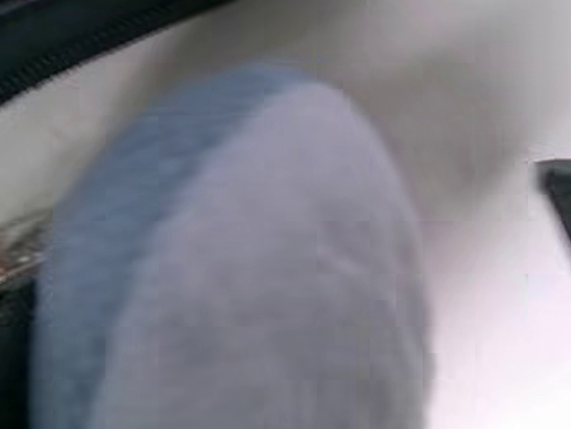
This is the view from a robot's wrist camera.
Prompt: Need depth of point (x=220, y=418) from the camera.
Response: 6.7 centimetres.

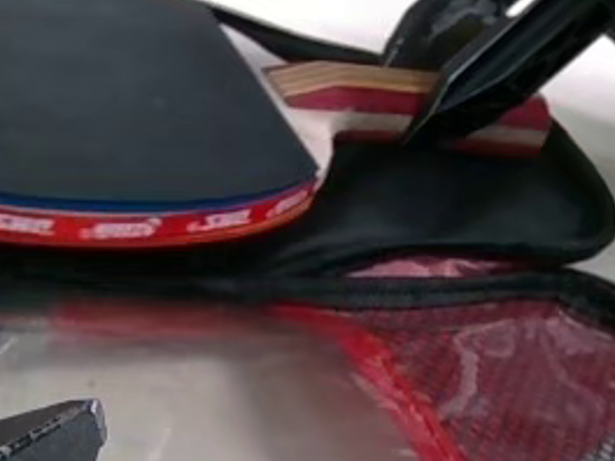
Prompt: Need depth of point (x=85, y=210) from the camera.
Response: 21.8 centimetres.

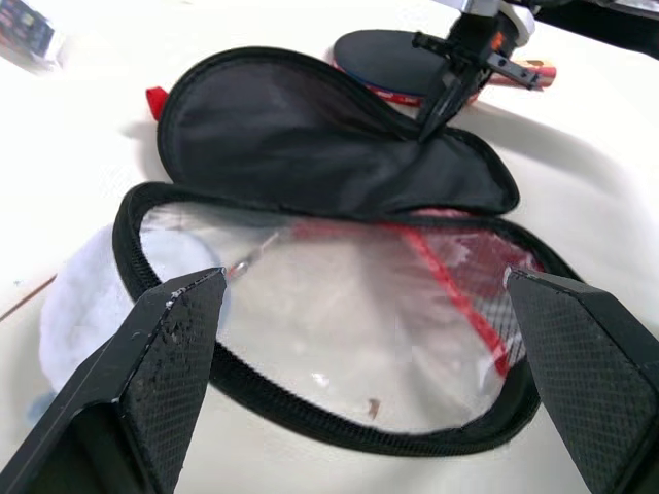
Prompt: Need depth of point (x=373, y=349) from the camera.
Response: 22.8 centimetres.

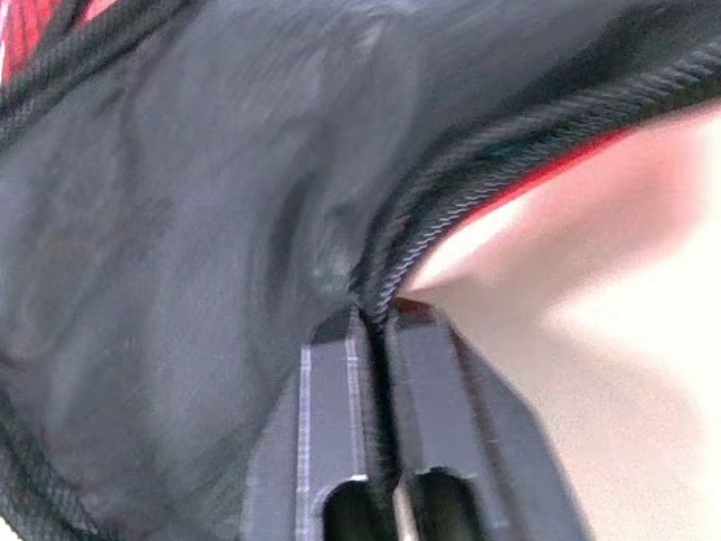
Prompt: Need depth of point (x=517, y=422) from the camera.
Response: 6.7 centimetres.

